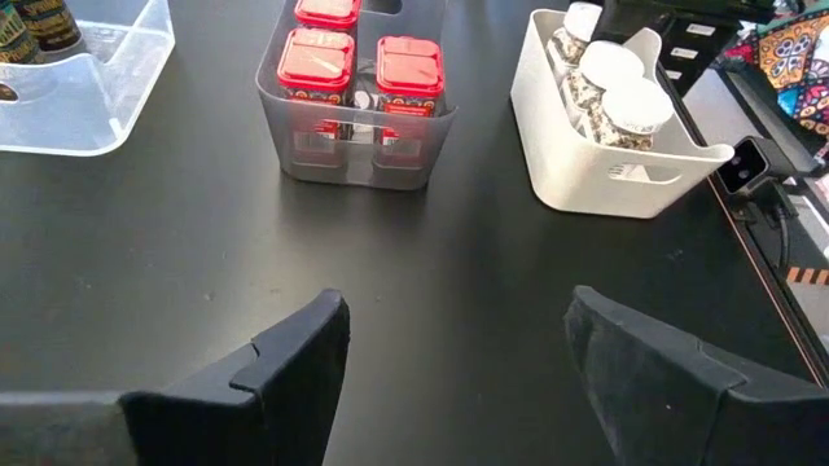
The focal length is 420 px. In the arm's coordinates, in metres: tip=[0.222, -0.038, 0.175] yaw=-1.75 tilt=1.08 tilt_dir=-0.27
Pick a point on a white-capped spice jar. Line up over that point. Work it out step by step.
White-capped spice jar: at (623, 122)
Going straight down, the gripper lands: below the picture
Offset right in the picture ≈ 0.142 m
Offset up in the picture ≈ 0.196 m
Picture right, in the arm's axes = (cos(yaw), sin(yaw)) = (cos(-1.75), sin(-1.75)) = (-0.178, -0.984)
Picture up, in the arm's axes = (-sin(yaw), cos(yaw)) = (0.984, -0.178)
Move = offset right · picture right + offset up · picture up = 0.142 · (-0.178, -0.984) + 0.196 · (0.984, -0.178) = (0.168, -0.175) m
New position = tip + move = (0.222, -0.038) + (0.168, -0.175) = (0.390, -0.213) m
Length of the move = √(0.168² + (-0.175)²) = 0.243 m
Lined up before moving (within 0.02 m)? 0.243 ≥ 0.02, so no
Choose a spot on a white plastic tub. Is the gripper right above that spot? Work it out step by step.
White plastic tub: at (70, 117)
Going straight down, the gripper lands: below the picture
Offset right in the picture ≈ -0.238 m
Offset up in the picture ≈ 0.194 m
Picture right, in the arm's axes = (cos(yaw), sin(yaw)) = (cos(-1.75), sin(-1.75)) = (-0.178, -0.984)
Picture up, in the arm's axes = (-sin(yaw), cos(yaw)) = (0.984, -0.178)
Move = offset right · picture right + offset up · picture up = -0.238 · (-0.178, -0.984) + 0.194 · (0.984, -0.178) = (0.233, 0.200) m
New position = tip + move = (0.222, -0.038) + (0.233, 0.200) = (0.455, 0.162) m
Length of the move = √(0.233² + 0.200²) = 0.307 m
Lined up (within 0.02 m)? 0.307 ≥ 0.02, so no
